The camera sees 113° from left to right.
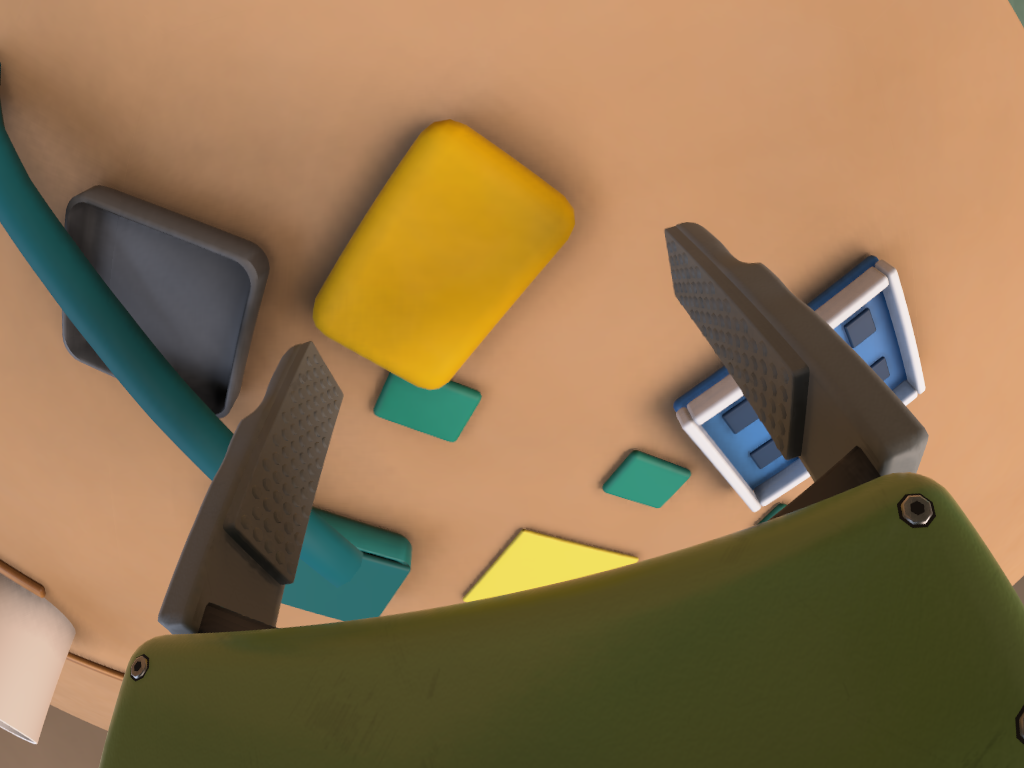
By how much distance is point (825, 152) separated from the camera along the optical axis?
0.536ft

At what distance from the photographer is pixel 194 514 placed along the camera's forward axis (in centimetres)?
25.9

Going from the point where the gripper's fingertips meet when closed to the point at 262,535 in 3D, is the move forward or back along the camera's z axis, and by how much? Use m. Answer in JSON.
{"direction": "back", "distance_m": 0.049}

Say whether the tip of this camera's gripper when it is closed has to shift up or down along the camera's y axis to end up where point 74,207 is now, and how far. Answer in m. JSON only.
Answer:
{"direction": "up", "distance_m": 0.047}

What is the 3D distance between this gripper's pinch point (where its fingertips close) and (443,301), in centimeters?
3.1

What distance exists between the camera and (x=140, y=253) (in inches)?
6.50

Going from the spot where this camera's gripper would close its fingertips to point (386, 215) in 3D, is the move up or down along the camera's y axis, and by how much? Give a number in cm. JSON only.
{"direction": "up", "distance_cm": 3.3}

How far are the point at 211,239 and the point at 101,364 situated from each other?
0.089m

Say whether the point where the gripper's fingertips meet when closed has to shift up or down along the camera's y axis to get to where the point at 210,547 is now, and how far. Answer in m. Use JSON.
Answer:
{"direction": "down", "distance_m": 0.051}

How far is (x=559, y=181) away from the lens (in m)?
0.170

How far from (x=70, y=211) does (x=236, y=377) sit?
97mm

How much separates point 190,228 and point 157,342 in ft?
0.214

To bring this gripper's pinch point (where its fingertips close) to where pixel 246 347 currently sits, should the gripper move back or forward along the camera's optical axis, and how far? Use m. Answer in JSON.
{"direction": "forward", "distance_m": 0.041}

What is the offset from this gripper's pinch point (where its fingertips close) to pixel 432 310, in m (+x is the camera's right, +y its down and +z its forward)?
(-0.021, -0.005, 0.027)

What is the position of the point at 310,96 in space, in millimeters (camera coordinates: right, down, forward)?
(-67, -95, 145)

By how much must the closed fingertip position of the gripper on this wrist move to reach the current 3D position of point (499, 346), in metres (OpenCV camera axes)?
(0.001, 0.004, 0.063)

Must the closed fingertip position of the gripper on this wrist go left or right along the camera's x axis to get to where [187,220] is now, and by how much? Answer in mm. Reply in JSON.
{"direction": "left", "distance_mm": 113}

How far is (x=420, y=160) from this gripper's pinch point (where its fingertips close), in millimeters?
52

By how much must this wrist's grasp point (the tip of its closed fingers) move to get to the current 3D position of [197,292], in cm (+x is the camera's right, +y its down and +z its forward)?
(-12.0, -1.7, 3.3)

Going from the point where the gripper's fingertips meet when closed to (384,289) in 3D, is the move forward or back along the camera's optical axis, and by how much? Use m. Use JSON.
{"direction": "forward", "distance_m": 0.021}
